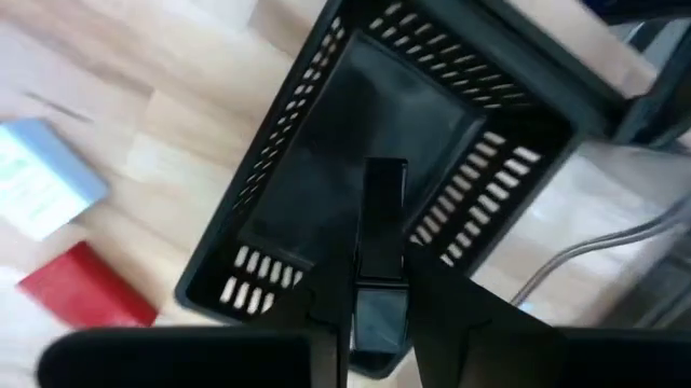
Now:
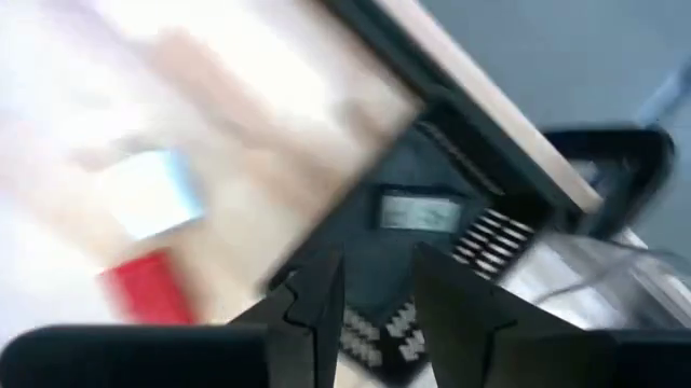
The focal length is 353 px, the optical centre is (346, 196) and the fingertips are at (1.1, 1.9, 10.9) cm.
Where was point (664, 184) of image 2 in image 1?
out of view
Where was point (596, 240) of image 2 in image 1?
[649, 150]
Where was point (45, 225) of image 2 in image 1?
out of view
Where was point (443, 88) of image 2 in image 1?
out of view
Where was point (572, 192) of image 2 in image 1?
[612, 74]
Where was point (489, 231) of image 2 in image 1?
[485, 162]
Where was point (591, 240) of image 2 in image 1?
[642, 150]
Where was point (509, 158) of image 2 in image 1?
[501, 61]
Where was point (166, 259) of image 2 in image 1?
[92, 253]
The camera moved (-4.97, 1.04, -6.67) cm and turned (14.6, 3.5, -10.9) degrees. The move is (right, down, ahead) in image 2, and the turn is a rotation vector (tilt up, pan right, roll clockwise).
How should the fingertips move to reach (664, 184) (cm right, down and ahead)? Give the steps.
Match in image 1: out of view, so can't triangulate
Depth by eye ~ 22.7 cm
Right of the camera ~ 20.8 cm
Down from the camera ~ -0.7 cm
Offset = (right, down, depth) - fingertips = (20.8, -0.7, 22.7) - (1.1, 1.9, 10.9) = (19.7, -2.6, 11.8) cm
If I closed now, would that point be between the fingertips? no
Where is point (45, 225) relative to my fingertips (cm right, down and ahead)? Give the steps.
Match in image 1: out of view, so can't triangulate
Depth by eye ~ 23.5 cm
Right of the camera ~ -20.3 cm
Down from the camera ~ 2.0 cm
Offset = (right, down, depth) - fingertips = (-20.3, 2.0, 23.5) - (1.1, 1.9, 10.9) = (-21.4, 0.1, 12.6) cm
If I closed now, would that point be between the fingertips? no
